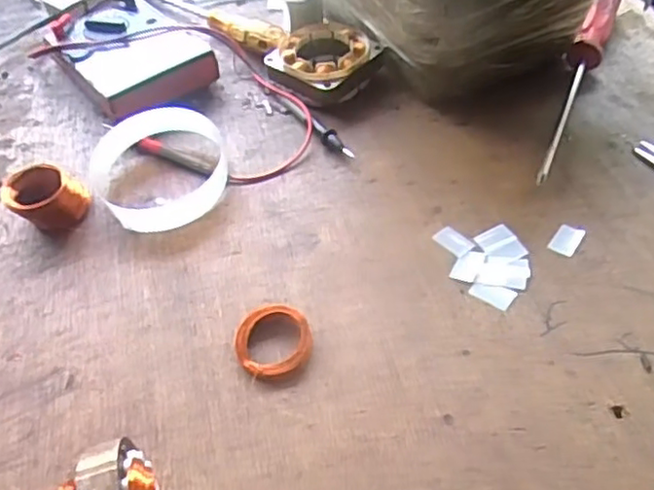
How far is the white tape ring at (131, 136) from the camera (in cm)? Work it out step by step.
Endpoints: (88, 169), (228, 169)
Actual size ≈ 10.2 cm
Size in the image = 228 - 88 = 140 px
Focal length ≈ 650 px
Depth = focal length * actual size / size in the image = 650 * 10.2 / 140 = 47.4 cm
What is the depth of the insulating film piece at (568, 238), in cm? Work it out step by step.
Endpoints: (574, 227), (559, 254)
Actual size ≈ 2.0 cm
Size in the image = sqrt((574 - 559)^2 + (254 - 227)^2) = 31 px
Depth = focal length * actual size / size in the image = 650 * 2.0 / 31 = 41.9 cm
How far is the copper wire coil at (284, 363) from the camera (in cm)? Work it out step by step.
Endpoints: (233, 341), (313, 341)
Actual size ≈ 4.6 cm
Size in the image = 313 - 233 = 80 px
Depth = focal length * actual size / size in the image = 650 * 4.6 / 80 = 37.4 cm
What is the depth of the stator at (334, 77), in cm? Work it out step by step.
Endpoints: (286, 34), (362, 88)
Actual size ≈ 7.8 cm
Size in the image = sqrt((362 - 286)^2 + (88 - 34)^2) = 93 px
Depth = focal length * actual size / size in the image = 650 * 7.8 / 93 = 54.5 cm
